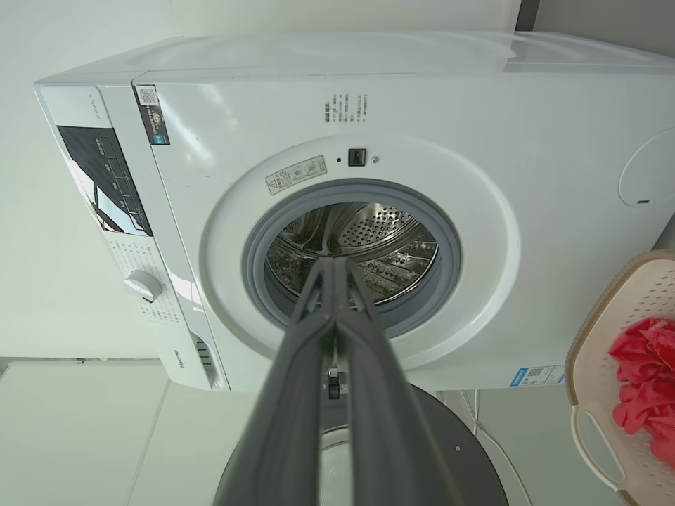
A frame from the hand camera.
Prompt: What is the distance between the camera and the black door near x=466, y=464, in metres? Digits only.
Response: 0.570

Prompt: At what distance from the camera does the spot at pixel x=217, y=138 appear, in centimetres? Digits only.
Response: 39.2

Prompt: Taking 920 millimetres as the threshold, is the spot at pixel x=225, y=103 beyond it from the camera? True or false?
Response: False

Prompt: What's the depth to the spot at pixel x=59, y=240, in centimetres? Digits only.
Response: 117.0

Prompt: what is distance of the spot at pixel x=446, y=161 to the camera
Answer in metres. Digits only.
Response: 0.437

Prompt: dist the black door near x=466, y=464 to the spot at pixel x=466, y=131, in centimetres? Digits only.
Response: 51.7

